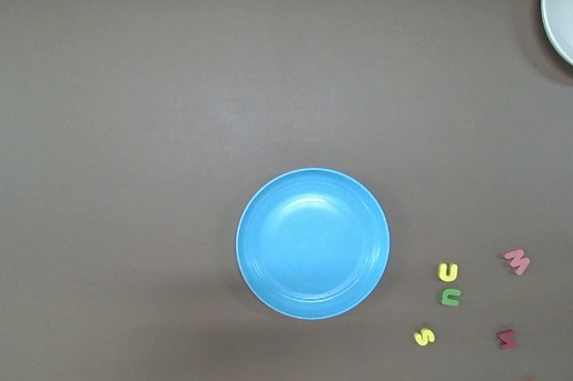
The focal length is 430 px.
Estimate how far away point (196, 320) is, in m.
0.596
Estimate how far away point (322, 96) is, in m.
0.553
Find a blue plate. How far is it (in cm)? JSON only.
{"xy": [313, 243], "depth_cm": 57.5}
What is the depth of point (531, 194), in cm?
56.3
